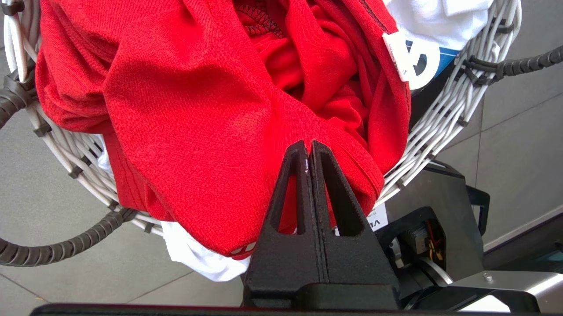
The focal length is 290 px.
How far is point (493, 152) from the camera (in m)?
0.87
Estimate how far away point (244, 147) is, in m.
0.12
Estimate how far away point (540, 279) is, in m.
0.35
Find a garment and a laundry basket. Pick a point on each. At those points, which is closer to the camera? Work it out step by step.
Garment: at (185, 109), depth ≈ 12.4 cm
Laundry basket: at (444, 123), depth ≈ 28.2 cm
Depths: 12.4 < 28.2
Closer to the camera: garment
